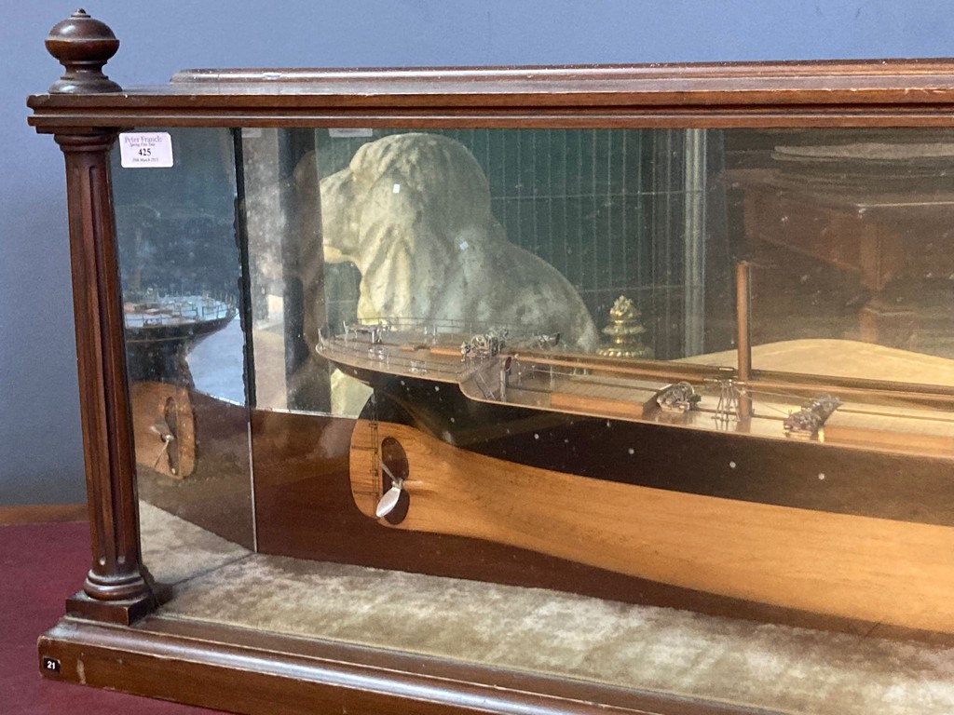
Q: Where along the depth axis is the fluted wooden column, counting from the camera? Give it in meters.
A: 1.52 m.
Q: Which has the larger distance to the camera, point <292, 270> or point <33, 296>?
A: Point <33, 296>.
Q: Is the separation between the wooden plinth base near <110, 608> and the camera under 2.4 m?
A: Yes.
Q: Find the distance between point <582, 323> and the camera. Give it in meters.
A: 1.44 m.
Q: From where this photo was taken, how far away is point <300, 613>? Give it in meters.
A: 1.52 m.
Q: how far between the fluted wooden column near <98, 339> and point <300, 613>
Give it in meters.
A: 0.27 m.
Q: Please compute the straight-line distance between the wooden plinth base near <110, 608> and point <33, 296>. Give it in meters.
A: 0.53 m.
